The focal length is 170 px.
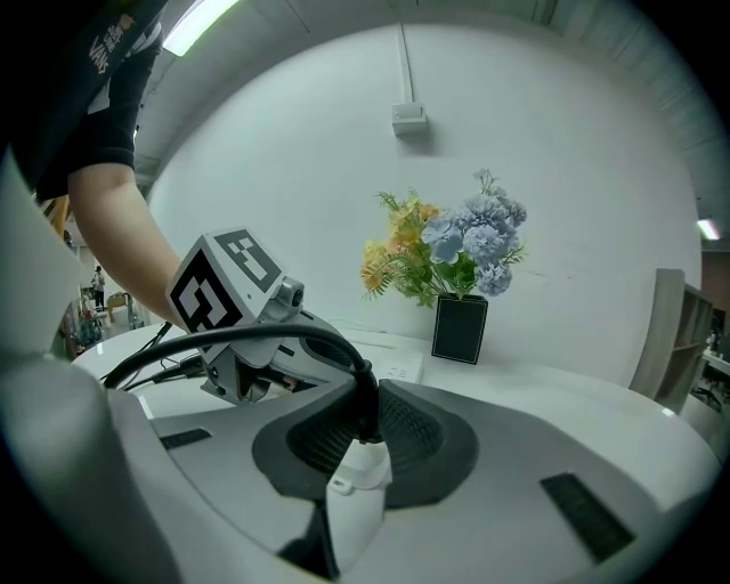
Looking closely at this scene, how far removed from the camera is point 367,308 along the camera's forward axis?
469 mm

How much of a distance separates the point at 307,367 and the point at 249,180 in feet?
2.647

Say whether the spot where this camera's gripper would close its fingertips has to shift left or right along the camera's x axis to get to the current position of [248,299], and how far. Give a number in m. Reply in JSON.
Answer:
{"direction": "left", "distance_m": 0.066}

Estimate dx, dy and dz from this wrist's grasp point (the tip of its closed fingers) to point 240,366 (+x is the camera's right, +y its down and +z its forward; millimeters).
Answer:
(-92, 5, 3)

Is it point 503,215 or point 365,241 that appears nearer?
point 503,215

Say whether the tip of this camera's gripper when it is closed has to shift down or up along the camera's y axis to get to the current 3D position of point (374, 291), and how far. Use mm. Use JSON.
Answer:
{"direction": "up", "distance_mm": 53}

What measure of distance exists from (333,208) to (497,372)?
21.85 inches

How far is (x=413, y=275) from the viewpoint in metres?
0.265

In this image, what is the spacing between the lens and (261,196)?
0.543 meters

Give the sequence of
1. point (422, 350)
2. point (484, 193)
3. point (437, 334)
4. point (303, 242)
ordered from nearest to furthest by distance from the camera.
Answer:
1. point (484, 193)
2. point (437, 334)
3. point (422, 350)
4. point (303, 242)

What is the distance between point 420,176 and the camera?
387 mm

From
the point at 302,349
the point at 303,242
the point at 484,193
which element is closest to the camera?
the point at 302,349

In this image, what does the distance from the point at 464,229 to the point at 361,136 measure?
47.2 centimetres

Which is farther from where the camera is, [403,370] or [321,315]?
[321,315]

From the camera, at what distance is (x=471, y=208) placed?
17.9 cm

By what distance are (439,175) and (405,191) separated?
99 millimetres

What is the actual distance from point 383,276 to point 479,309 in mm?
185

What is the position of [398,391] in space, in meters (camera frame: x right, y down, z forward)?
(0.018, 0.058, 0.091)

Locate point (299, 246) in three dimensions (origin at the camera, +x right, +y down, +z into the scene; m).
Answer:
(-0.214, -0.141, 0.514)

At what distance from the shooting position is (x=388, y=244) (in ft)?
0.796

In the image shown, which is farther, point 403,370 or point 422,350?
point 422,350

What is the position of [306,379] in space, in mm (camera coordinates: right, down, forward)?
(-47, 68, 121)

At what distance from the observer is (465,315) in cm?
28.3

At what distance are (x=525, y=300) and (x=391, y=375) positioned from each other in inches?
15.90

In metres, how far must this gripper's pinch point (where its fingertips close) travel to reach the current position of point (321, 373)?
0.043

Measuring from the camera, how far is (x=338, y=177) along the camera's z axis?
45.0cm

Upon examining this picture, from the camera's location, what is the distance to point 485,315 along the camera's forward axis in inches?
10.55
